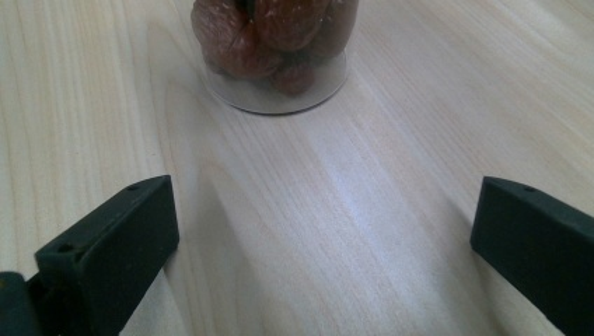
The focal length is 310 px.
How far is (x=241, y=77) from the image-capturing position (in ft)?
0.338

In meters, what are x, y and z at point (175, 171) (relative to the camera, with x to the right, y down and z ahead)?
(-0.043, 0.001, 0.107)

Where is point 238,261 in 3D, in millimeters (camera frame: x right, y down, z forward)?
(-18, 29, 93)

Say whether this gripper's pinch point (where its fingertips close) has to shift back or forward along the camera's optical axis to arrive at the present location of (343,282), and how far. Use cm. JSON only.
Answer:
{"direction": "back", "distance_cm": 2.2}

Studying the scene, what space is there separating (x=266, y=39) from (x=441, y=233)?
0.082 meters

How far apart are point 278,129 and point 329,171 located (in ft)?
0.084

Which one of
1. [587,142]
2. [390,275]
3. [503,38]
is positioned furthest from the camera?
[503,38]

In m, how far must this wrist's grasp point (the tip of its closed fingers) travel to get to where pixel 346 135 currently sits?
0.021

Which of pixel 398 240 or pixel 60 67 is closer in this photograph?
pixel 398 240

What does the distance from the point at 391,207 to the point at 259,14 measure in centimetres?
7.3

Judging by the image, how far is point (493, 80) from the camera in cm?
12.7

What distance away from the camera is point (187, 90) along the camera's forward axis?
12.4 centimetres

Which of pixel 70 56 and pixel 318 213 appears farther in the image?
pixel 70 56

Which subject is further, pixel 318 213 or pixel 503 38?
pixel 503 38

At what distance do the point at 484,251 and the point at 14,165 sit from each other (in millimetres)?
155

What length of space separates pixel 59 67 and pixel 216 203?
0.097 m

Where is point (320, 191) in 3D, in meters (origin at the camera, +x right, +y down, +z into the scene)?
(0.008, 0.008, 0.104)

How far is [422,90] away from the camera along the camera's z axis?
12.4 cm

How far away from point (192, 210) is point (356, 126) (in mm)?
66

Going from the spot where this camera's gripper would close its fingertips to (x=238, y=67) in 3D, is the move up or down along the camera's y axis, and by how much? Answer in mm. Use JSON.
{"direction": "up", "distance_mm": 39}

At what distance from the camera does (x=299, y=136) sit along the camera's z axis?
0.374ft

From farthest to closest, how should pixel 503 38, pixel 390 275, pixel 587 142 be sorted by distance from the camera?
pixel 503 38 → pixel 587 142 → pixel 390 275

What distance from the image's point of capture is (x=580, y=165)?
0.109 metres

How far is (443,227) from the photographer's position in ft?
0.322

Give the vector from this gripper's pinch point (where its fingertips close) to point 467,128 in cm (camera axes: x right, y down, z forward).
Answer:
(5.6, -2.2, 0.4)

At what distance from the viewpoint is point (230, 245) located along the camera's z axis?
0.095 metres

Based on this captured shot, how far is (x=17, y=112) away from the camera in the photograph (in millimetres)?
119
